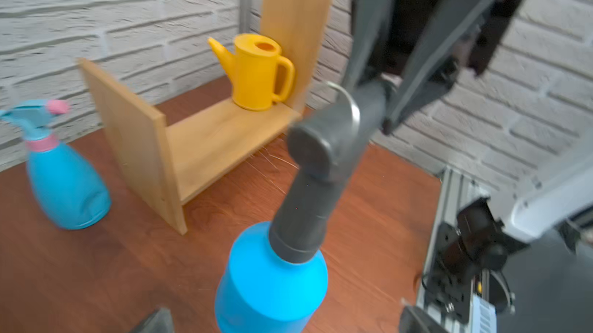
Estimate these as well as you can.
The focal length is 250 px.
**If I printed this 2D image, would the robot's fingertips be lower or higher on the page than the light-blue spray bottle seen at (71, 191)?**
Lower

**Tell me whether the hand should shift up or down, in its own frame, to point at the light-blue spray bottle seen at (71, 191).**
Down

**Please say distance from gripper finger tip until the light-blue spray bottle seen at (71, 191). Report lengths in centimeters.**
About 39.9 cm

